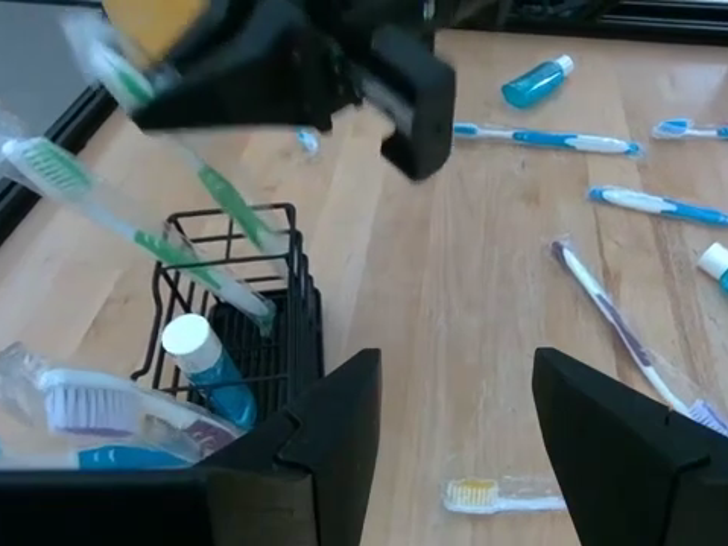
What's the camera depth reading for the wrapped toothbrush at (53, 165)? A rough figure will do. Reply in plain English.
It's 21 cm away.
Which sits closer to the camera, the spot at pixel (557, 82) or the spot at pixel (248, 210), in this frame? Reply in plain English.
The spot at pixel (248, 210) is in front.
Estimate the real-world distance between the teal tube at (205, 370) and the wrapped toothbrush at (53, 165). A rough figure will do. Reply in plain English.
They're about 11 cm apart.
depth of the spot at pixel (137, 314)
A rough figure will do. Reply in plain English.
About 38 cm from the camera.
